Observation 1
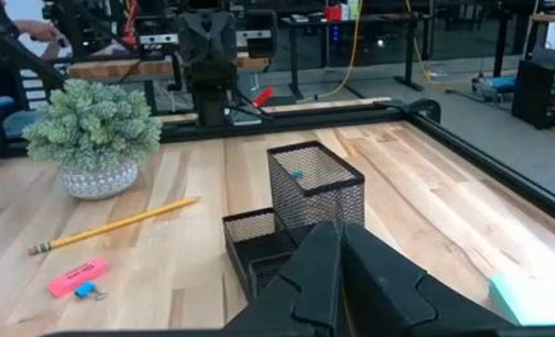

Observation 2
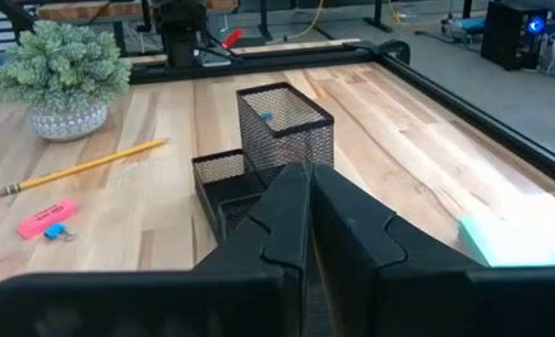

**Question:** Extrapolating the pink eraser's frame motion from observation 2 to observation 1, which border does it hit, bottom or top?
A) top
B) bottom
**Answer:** B

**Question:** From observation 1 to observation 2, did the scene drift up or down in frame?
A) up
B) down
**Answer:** A

